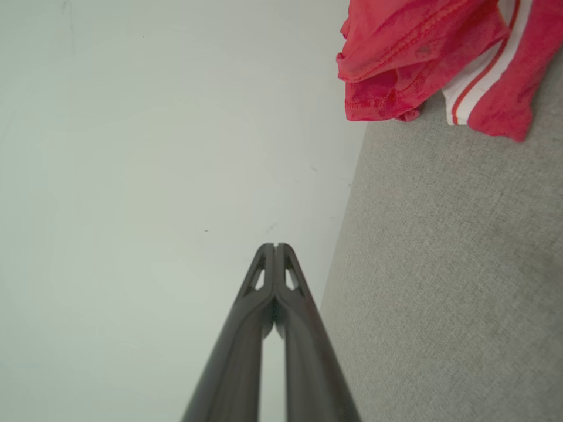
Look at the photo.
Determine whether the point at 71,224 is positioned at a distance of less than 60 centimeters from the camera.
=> Yes.
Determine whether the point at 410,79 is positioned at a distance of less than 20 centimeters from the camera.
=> Yes.
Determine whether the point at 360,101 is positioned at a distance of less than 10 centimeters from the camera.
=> No.
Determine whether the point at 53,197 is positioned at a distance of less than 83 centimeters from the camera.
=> Yes.
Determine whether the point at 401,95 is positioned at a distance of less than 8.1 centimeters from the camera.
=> No.
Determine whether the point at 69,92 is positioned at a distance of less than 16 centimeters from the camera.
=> No.
